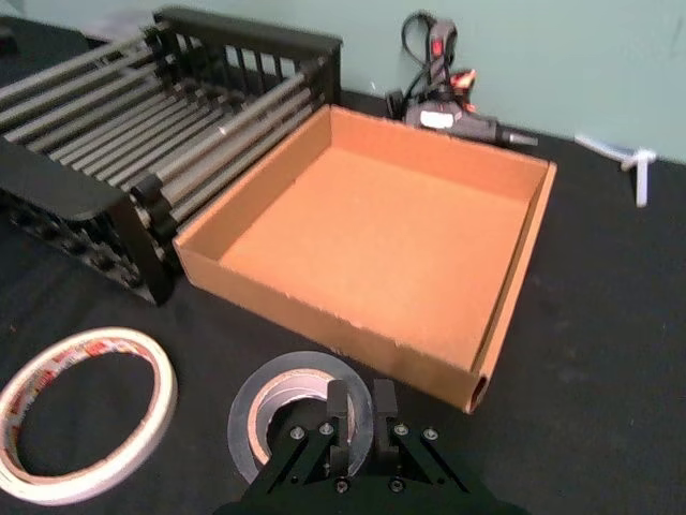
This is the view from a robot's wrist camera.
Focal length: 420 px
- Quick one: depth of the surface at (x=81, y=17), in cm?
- Approximately 63.7 cm
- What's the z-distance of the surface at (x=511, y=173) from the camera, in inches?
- Approximately 13.3 in
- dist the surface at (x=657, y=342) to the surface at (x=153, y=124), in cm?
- Approximately 45.8 cm
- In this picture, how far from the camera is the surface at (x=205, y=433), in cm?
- Approximately 22.2 cm
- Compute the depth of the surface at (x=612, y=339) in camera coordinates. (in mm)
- Approximately 258 mm
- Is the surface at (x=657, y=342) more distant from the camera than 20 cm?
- Yes
